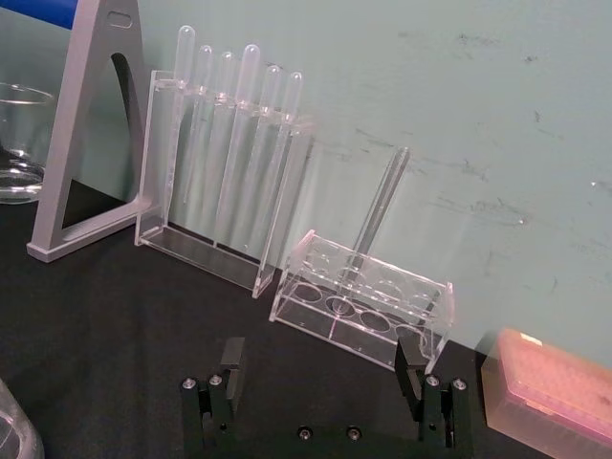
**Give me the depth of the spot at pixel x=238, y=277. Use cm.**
41.1 cm

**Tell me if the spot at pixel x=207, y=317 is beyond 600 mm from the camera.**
nope

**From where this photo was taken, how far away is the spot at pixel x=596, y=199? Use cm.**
32.8 cm

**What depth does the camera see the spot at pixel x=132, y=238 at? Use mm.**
428 mm

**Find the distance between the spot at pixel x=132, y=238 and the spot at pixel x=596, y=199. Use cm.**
46.5 cm

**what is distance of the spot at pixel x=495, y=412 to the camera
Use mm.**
315 mm

